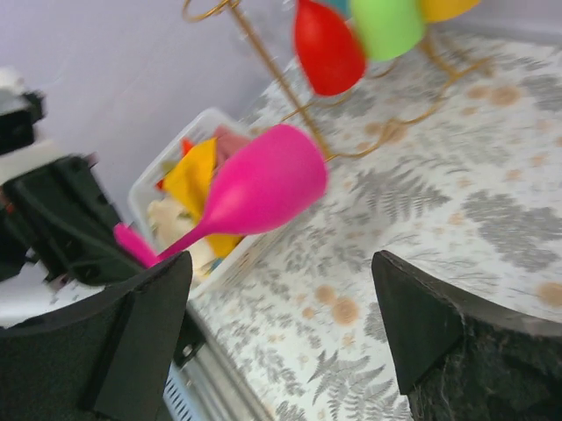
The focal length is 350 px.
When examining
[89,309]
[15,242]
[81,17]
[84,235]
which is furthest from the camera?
[81,17]

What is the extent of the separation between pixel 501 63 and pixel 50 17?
0.757m

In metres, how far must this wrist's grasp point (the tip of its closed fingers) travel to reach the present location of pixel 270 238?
0.426

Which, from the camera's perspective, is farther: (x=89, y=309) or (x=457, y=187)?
(x=457, y=187)

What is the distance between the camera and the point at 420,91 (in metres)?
0.608

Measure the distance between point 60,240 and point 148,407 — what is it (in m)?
0.215

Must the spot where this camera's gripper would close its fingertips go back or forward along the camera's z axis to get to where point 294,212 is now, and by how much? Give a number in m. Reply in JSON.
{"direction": "forward", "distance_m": 0.150}

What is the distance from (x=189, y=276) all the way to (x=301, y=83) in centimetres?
71.4

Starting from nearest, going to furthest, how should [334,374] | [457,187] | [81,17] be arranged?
1. [334,374]
2. [457,187]
3. [81,17]

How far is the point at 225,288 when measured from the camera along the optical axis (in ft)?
1.920

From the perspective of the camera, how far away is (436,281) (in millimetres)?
106

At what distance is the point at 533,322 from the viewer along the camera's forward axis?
7.4 centimetres

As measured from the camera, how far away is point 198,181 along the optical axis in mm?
630

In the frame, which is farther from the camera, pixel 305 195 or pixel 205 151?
pixel 205 151

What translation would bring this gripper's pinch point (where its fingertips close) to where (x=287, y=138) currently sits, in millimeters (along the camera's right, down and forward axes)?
(4, -84, 147)

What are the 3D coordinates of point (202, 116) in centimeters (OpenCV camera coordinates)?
(-17.1, -20.6, 71.8)

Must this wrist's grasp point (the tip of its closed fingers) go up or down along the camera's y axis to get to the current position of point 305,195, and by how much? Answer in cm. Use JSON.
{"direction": "up", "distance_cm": 3.5}

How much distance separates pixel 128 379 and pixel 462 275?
0.448 m

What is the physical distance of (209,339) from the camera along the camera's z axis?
0.588m

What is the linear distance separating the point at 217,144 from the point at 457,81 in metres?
0.438

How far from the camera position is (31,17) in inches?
22.14

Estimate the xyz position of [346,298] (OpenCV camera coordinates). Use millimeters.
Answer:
(91, 124, 505)

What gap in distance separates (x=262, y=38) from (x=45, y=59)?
456 mm

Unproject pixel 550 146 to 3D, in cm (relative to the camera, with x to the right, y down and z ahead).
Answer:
(36.2, -9.2, 46.2)

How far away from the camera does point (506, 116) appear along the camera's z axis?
51.2 cm

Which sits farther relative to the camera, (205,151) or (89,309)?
(205,151)

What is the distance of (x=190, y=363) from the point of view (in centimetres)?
58.3
